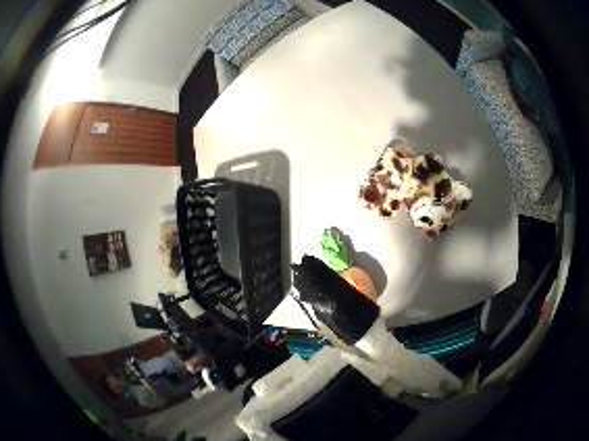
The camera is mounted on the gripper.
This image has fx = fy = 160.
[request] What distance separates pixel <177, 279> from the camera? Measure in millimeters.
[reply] Close to 906 mm.
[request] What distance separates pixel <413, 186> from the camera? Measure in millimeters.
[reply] Close to 183 mm.
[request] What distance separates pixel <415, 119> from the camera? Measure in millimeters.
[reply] Close to 195 mm.
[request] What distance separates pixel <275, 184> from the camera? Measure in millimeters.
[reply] Close to 362 mm.
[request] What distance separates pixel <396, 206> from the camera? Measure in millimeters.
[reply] Close to 224 mm.
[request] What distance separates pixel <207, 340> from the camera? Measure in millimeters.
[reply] Close to 723 mm.
